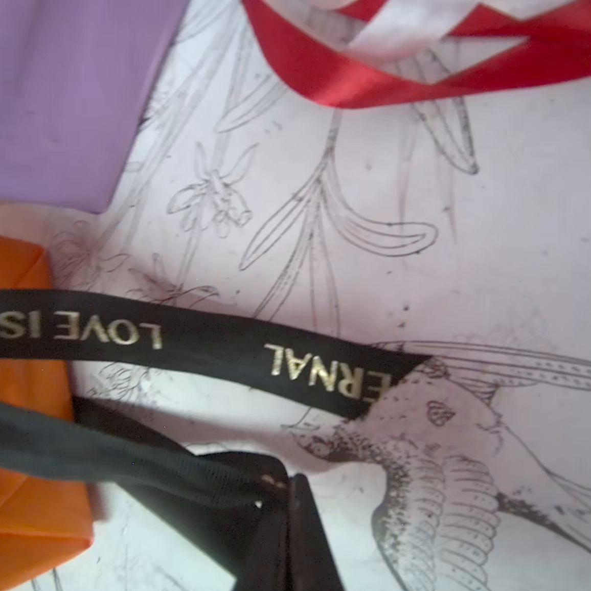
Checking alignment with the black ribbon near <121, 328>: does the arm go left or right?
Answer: Left
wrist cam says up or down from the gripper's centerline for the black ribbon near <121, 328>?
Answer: Up
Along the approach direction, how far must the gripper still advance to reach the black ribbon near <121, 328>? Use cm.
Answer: About 5.1cm
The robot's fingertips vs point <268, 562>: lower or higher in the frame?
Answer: Higher
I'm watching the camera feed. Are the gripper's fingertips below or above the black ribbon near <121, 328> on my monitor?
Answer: Below
